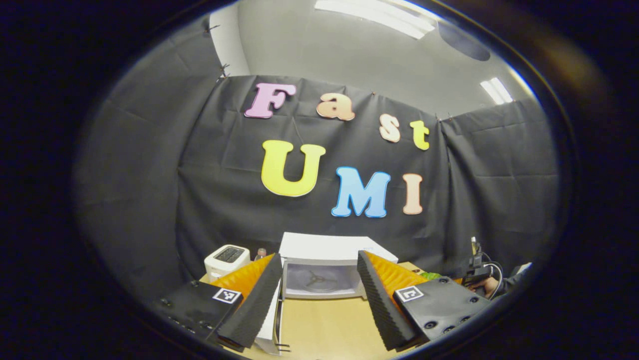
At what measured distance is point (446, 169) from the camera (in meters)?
1.035

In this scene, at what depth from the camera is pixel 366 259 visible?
12.4 centimetres

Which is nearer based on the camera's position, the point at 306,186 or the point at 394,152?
the point at 306,186

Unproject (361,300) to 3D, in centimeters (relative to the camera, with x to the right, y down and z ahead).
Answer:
(18.4, 58.9, 50.7)

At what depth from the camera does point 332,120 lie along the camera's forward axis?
0.954m

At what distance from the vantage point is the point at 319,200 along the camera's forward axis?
85.7 cm

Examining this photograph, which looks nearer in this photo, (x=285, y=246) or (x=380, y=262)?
(x=380, y=262)

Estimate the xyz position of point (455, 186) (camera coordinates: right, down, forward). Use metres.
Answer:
(1.077, 0.029, 0.931)

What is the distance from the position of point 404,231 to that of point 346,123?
0.911 m

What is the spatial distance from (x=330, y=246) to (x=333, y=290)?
24.5 cm

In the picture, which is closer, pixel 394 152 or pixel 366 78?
pixel 394 152

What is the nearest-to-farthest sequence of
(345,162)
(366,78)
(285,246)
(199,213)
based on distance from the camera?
(285,246) → (199,213) → (345,162) → (366,78)

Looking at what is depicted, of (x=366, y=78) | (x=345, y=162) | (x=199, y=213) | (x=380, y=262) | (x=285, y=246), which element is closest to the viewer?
(x=380, y=262)

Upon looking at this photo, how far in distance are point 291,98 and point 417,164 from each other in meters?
1.060

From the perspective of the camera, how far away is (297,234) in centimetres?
69.8

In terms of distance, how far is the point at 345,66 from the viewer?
62.27 inches

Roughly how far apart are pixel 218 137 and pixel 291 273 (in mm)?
880

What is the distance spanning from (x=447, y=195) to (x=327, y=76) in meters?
2.225

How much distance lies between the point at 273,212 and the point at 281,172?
24.2cm

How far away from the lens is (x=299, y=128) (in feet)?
2.965

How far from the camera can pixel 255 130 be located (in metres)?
0.824

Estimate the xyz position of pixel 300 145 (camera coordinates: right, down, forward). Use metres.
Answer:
(-0.114, -0.246, 0.889)

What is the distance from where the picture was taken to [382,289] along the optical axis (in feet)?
0.244
